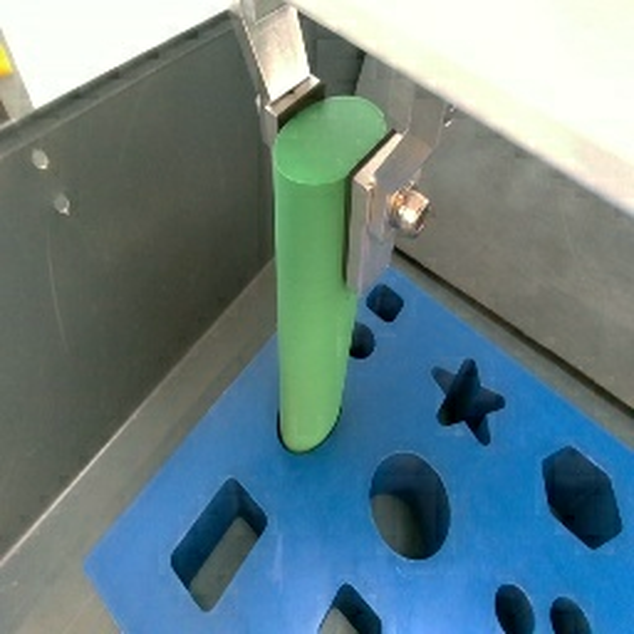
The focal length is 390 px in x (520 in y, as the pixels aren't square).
What distance is point column 501, row 402 from the camera at?
9in.
Say which is more distant from the camera: point column 191, row 248 or point column 21, row 152.
Point column 191, row 248.
please estimate depth for point column 399, row 409
9in.
Do you think point column 360, row 464 or point column 172, row 320 is closer to the camera?
Point column 360, row 464.
